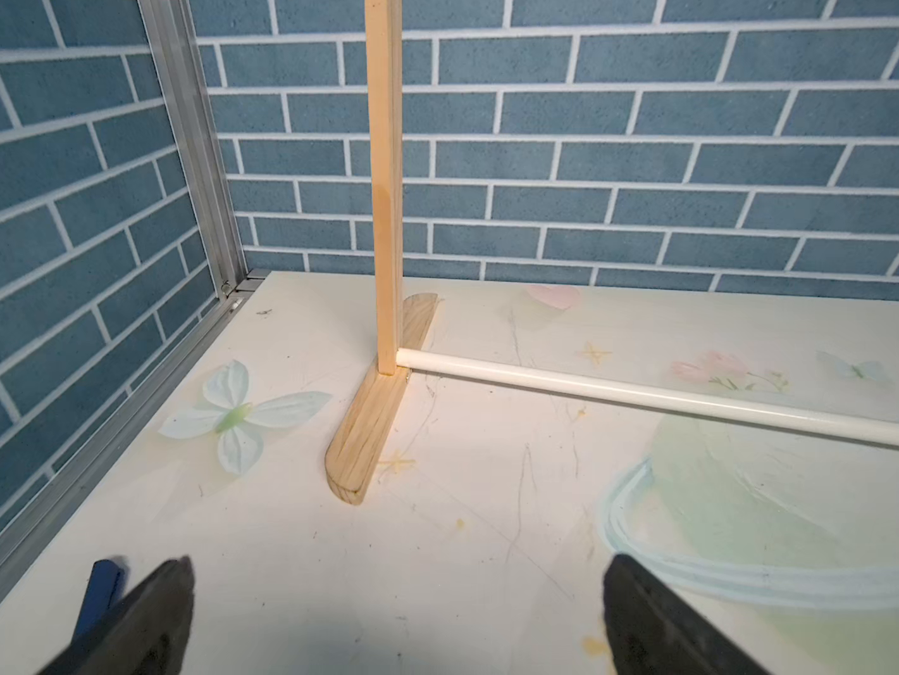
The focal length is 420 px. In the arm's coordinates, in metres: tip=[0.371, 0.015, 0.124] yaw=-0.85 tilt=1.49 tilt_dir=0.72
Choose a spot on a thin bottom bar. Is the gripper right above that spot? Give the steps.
Thin bottom bar: pixel (812, 423)
Going straight down, the gripper lands: below the picture
Offset right in the picture ~ 0.276 m
Offset up in the picture ~ 0.153 m
Picture right, in the arm's axes = (cos(yaw), sin(yaw)) = (cos(-0.85), sin(-0.85)) = (0.660, -0.751)
Picture up, in the arm's axes = (-sin(yaw), cos(yaw)) = (0.751, 0.660)
Move = offset right * picture right + offset up * picture up = 0.276 * (0.660, -0.751) + 0.153 * (0.751, 0.660) = (0.297, -0.106) m
New position = tip + move = (0.371, 0.015) + (0.297, -0.106) = (0.668, -0.091) m
Length of the move = sqrt(0.297**2 + (-0.106)**2) = 0.315 m
Lined up (within 0.02 m)? 0.315 >= 0.02, so no
